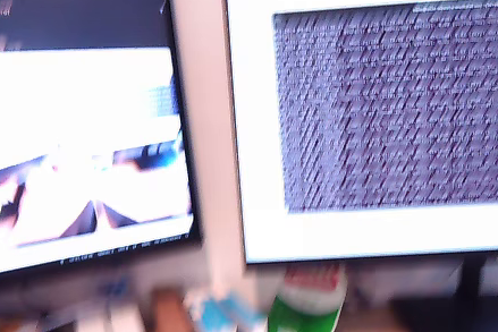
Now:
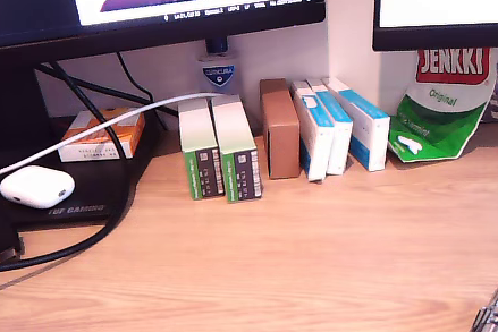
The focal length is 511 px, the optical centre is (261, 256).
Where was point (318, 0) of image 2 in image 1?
[195, 234]
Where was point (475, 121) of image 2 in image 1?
[334, 320]
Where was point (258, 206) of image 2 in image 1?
out of view
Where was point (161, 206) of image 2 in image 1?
out of view
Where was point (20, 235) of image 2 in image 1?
out of view
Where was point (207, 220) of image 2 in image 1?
out of view
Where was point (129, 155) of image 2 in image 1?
out of view
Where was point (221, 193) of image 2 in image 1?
out of view
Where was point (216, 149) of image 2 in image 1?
out of view
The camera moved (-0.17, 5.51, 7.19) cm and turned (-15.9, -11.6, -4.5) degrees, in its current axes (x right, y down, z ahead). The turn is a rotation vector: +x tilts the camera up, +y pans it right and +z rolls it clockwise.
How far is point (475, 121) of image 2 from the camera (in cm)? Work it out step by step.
Match in image 1: (334, 320)
Lens distortion: small
Corrected for the turn = (334, 320) rotated by (15.9, 11.6, 4.5) degrees = (445, 187)
Parallax in y = 187 - 121 = 66 px
Pixels from centre = 187 - 256 = -69 px
Depth = (focal length * move down - pixels from centre * move ahead) / parallax = (511 * 5.51 - (-69) * 7.19) / 66 = (2815.61 - (-496.11)) / 66 = 3311.72 / 66 = 50.2 cm
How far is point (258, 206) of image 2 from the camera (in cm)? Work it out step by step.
Match in image 1: out of view, so can't triangulate
Depth ~ 46.1 cm
